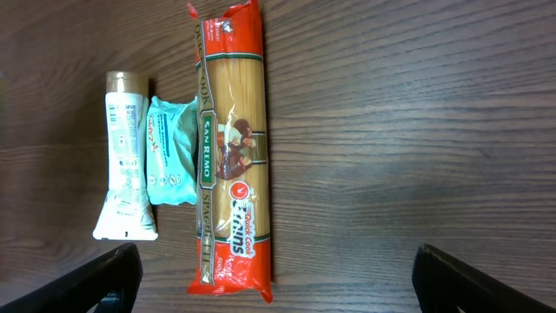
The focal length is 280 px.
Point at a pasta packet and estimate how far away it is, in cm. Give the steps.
Position in the image: (232, 176)
Endpoints: (221, 17), (230, 292)
Size in the image = √((230 - 221)² + (292 - 17)²) = 275 px
Actual size ≈ 27.4 cm
Depth = focal length × actual size / size in the image = 280 × 27.4 / 275 = 27.9 cm
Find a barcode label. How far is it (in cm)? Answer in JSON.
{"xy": [110, 107], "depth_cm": 33.6}
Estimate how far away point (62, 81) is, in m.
0.445
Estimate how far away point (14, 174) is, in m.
0.505
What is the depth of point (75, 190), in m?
0.438
